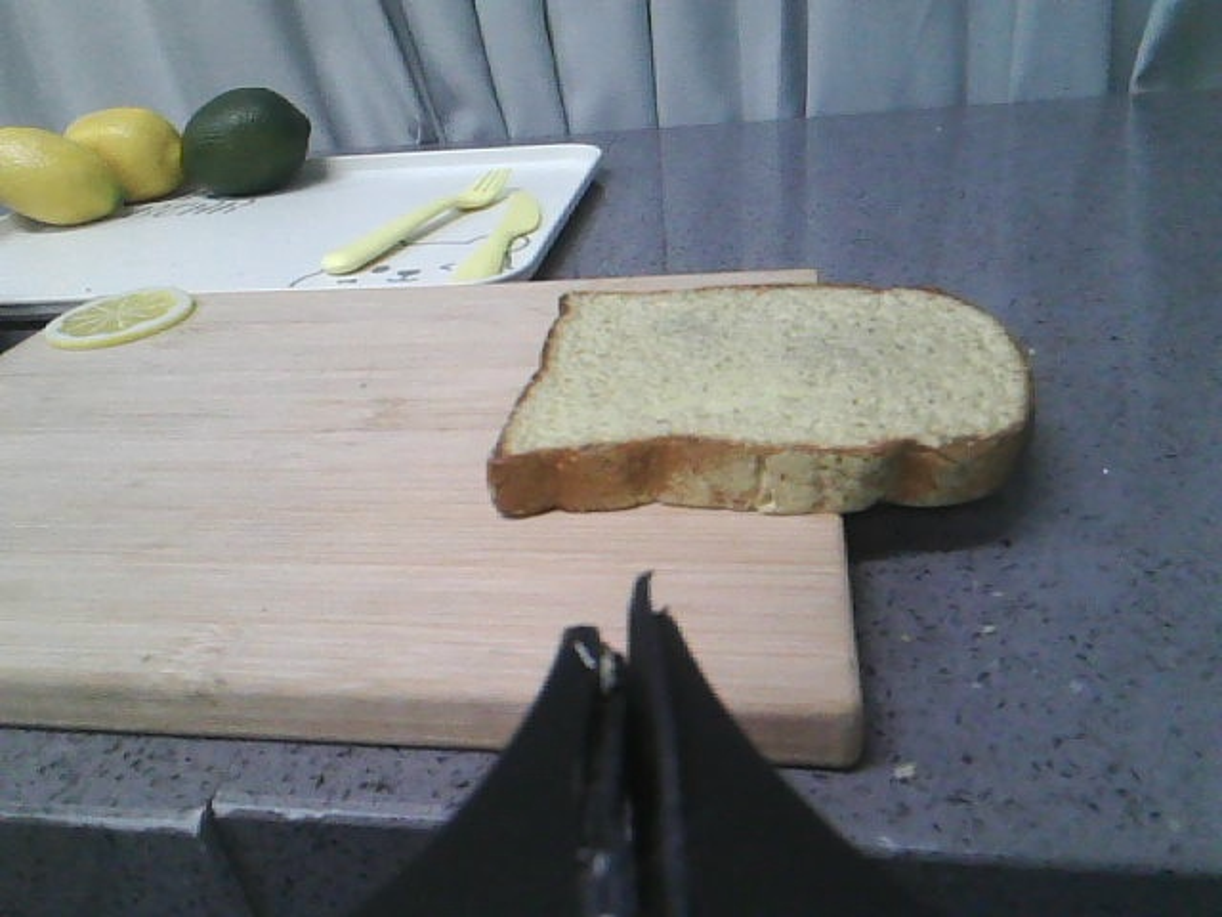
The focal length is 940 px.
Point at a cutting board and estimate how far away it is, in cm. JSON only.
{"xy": [289, 537], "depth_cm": 25.1}
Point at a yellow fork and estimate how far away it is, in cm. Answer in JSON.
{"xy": [417, 218], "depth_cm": 51.9}
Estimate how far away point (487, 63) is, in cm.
73.5
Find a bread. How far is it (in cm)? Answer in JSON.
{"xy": [764, 392], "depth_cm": 25.7}
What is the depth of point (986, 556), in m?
0.240
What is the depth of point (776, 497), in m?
0.235
